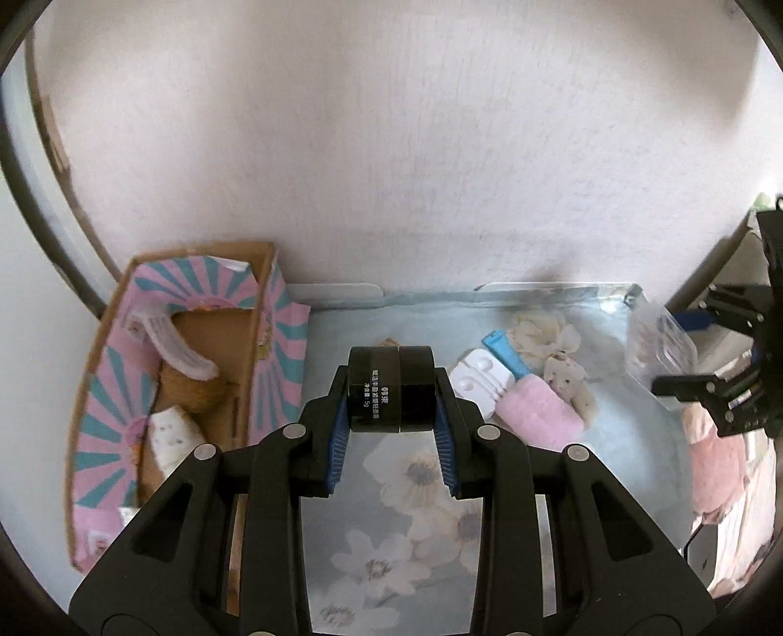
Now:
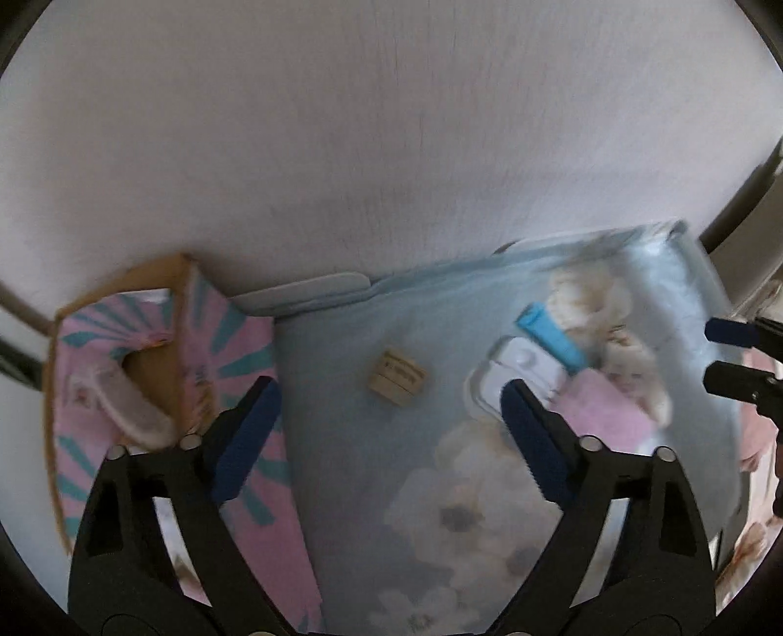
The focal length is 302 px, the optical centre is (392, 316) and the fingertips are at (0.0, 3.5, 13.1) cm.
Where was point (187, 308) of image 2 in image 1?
[269, 277]
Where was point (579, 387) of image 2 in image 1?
[521, 386]
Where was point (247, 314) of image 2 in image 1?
[293, 300]
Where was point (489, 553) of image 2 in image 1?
[443, 510]
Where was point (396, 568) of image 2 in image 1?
[366, 508]
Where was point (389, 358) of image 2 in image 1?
[388, 347]
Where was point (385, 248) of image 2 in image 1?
[398, 271]
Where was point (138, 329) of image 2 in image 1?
[204, 291]
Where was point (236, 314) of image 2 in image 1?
[286, 297]
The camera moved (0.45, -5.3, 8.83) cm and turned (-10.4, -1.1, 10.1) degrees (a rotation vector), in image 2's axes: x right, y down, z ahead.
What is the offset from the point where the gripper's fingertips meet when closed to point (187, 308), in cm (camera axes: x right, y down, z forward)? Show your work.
Match in image 1: (269, 277)
Lens distortion: too large to triangulate
Estimated depth ≈ 13.7 cm
Right of the camera ≈ -11.2 cm
Down from the camera ≈ -0.4 cm
From the fingertips = (right, down, depth) − fingertips = (-11.2, -0.4, 13.7) − (0.0, 3.5, 13.1) = (-11.2, -3.9, 0.6) cm
Would the fingertips close on that exact spot? no
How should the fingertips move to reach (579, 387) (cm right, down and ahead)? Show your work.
Match in image 1: (521, 386)
Lens distortion: too large to triangulate
Estimated depth ≈ 17.4 cm
Right of the camera ≈ 12.9 cm
Down from the camera ≈ 4.9 cm
From the fingertips = (right, down, depth) − fingertips = (12.9, 4.9, 17.4) − (0.0, 3.5, 13.1) = (12.9, 1.4, 4.3) cm
Would the fingertips close on that exact spot? no
